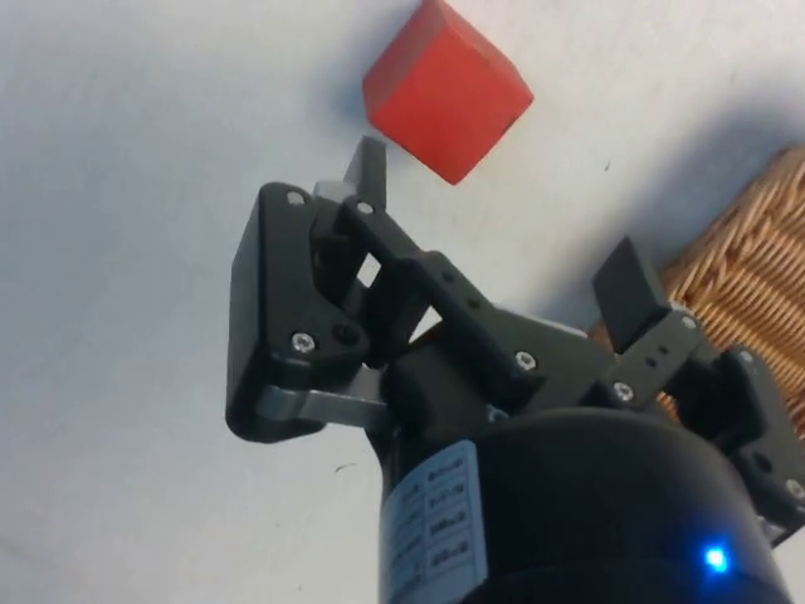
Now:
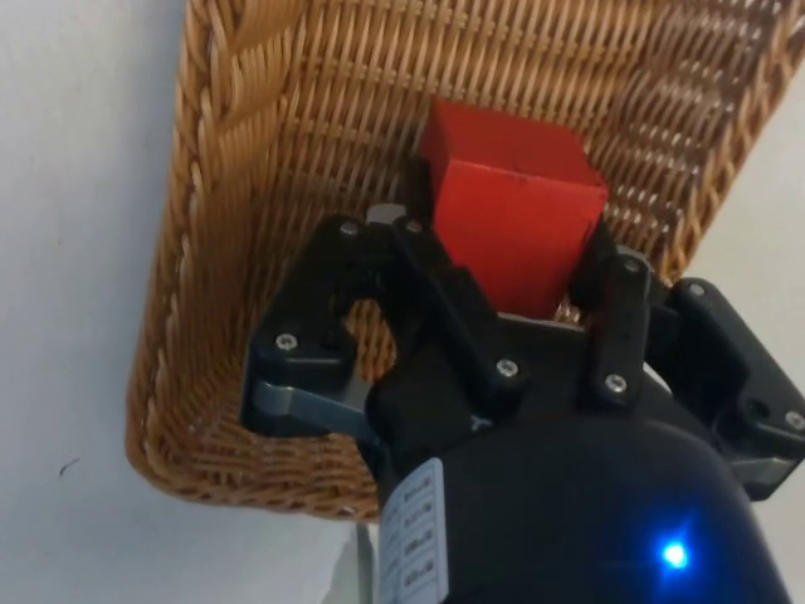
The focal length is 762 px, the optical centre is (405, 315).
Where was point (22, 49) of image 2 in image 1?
[524, 208]
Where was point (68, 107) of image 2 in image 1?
[525, 249]
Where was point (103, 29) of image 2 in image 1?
[580, 214]
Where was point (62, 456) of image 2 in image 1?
[348, 459]
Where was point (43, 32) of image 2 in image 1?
[544, 203]
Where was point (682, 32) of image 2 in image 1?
out of view
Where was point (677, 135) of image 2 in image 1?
out of view
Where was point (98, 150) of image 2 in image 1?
[524, 278]
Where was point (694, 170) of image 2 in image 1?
out of view
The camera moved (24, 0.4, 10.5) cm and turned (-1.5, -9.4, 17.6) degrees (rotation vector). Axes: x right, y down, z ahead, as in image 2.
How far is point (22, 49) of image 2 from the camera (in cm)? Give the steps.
In image 1: (524, 208)
Lens distortion: small
Corrected for the turn = (524, 208) rotated by (1.5, 9.4, -17.6) degrees = (612, 132)
Disparity in x = 612 - 22 = 590 px
Pixels from centre = 612 - 405 = 207 px
Depth = (focal length * move right - pixels from centre * move ahead) / disparity = (762 * 24 - 207 * 10.5) / 590 = (18288 - 2173.5) / 590 = 16114.5 / 590 = 27.3 cm
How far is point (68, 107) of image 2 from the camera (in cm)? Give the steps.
In image 1: (525, 249)
Lens distortion: small
Corrected for the turn = (525, 249) rotated by (1.5, 9.4, -17.6) degrees = (626, 172)
Disparity in x = 626 - 68 = 558 px
Pixels from centre = 626 - 405 = 221 px
Depth = (focal length * move right - pixels from centre * move ahead) / disparity = (762 * 24 - 221 * 10.5) / 558 = (18288 - 2320.5) / 558 = 15967.5 / 558 = 28.6 cm
